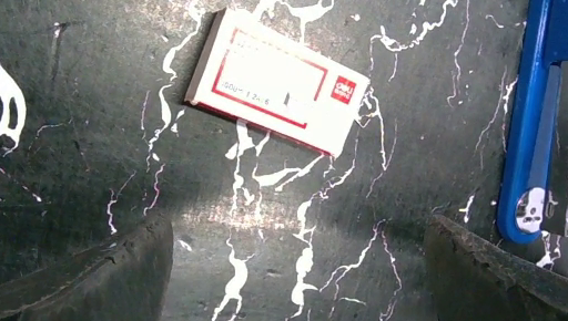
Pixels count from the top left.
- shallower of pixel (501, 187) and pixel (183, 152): pixel (183, 152)
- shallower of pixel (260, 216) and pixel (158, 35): pixel (158, 35)
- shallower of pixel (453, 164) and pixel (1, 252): pixel (1, 252)
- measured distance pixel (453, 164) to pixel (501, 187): 1.6 inches
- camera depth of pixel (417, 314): 10.4 inches
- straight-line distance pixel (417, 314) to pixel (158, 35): 7.8 inches
